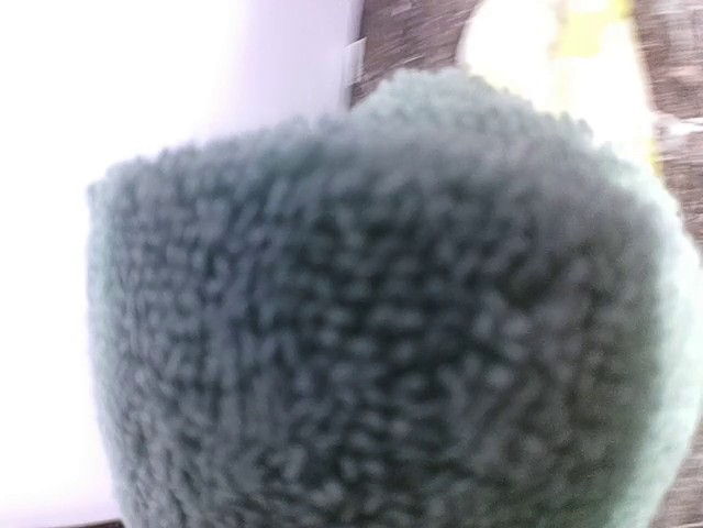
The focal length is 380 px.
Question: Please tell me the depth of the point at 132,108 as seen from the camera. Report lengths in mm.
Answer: 301 millimetres

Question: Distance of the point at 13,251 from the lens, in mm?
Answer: 257 millimetres

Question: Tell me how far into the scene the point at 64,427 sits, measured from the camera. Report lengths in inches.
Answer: 12.2 inches

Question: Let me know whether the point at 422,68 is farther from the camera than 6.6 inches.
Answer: yes

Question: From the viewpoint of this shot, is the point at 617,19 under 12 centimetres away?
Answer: no

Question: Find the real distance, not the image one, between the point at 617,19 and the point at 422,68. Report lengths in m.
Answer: 0.195 metres

